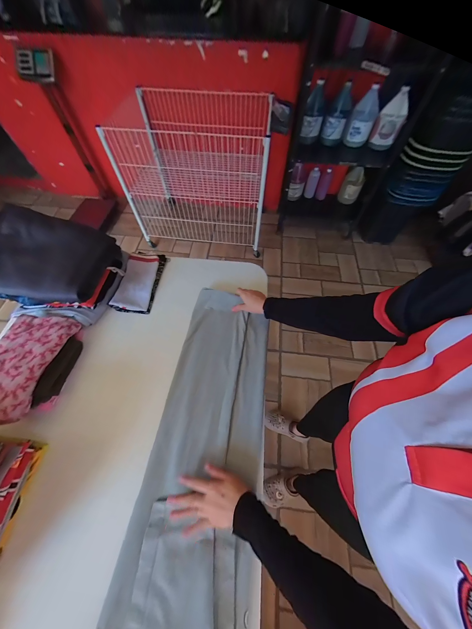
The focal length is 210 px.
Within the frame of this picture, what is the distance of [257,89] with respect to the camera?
1.524 meters

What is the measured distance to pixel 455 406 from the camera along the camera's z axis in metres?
0.174

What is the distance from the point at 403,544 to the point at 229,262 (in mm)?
692

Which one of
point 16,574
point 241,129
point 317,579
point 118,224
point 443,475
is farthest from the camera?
point 118,224

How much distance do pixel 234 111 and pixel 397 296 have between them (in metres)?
1.698

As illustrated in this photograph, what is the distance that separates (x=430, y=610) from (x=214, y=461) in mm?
382

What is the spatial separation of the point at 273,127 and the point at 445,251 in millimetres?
1456

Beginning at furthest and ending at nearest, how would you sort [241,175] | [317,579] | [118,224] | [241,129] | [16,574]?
[118,224], [241,129], [241,175], [16,574], [317,579]

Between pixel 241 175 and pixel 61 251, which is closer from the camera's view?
pixel 61 251

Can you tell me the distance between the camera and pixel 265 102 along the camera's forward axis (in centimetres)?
129.2

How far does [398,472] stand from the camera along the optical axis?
0.630 feet

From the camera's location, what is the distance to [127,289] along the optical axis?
639 mm

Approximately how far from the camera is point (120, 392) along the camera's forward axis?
0.633m

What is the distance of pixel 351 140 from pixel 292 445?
78.74 inches

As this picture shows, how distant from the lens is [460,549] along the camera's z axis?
0.146m

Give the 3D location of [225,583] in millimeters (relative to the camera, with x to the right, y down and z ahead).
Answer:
(-17, 459, 362)

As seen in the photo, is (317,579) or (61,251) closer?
(317,579)

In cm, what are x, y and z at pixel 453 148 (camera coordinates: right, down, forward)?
(133.2, -102.0, 129.9)

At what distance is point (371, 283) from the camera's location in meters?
1.641

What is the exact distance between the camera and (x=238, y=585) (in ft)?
1.185

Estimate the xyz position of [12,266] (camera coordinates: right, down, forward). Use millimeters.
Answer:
(-545, -117, 516)

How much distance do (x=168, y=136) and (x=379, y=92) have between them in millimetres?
1347

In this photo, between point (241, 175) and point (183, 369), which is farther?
point (241, 175)
